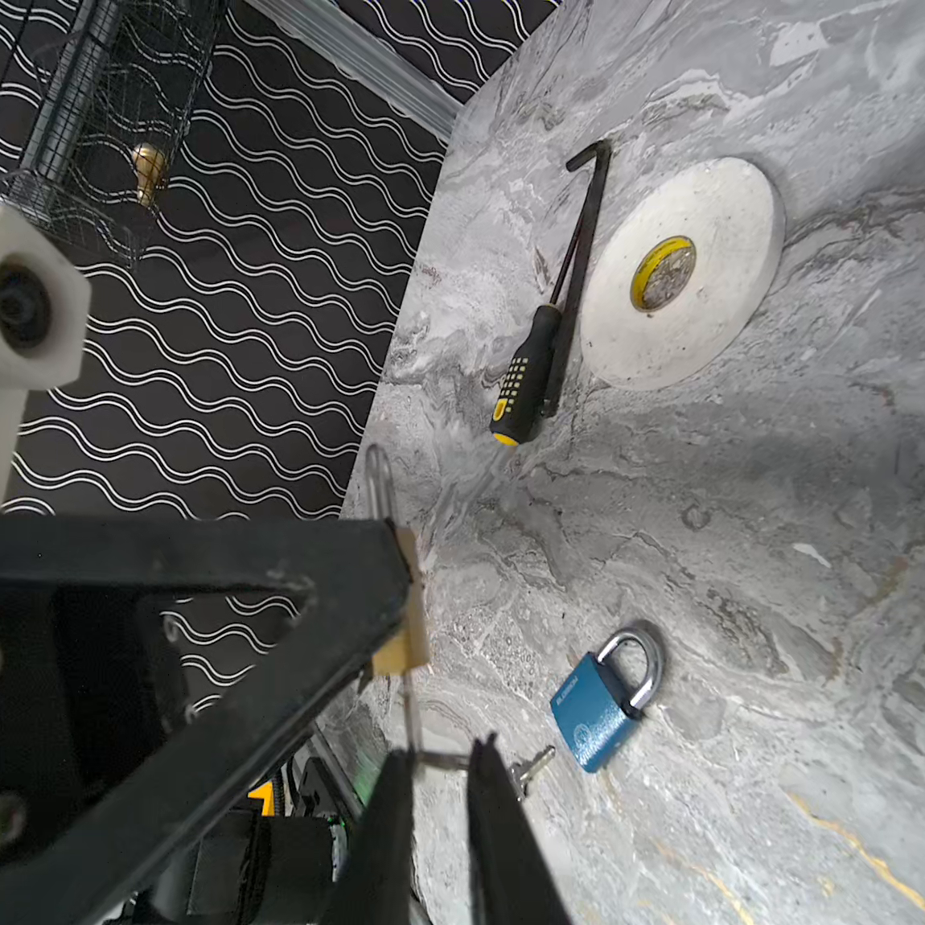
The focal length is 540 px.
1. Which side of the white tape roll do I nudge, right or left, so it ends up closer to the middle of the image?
right
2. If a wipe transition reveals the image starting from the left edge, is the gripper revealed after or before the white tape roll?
before
